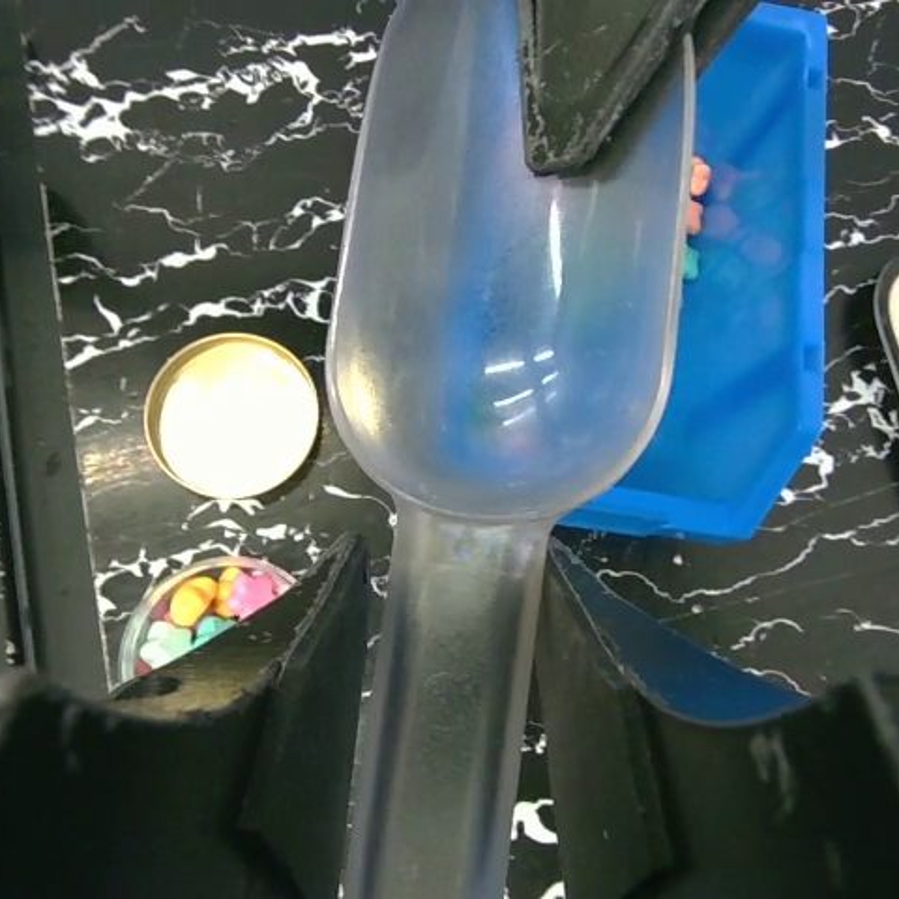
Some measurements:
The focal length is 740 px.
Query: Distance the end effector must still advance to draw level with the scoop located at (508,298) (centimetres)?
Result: Close to 3.2 centimetres.
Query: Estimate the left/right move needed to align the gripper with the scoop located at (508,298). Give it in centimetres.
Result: Estimate: 1.1 centimetres to the right.
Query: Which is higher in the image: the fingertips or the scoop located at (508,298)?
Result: The scoop located at (508,298) is higher in the image.
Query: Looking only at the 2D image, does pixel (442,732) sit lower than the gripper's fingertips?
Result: Yes.
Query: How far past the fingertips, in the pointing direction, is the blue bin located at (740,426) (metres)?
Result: 0.148 metres or so.
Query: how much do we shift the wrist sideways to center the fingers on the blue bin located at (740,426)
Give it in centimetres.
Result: Approximately 13.3 centimetres to the right.
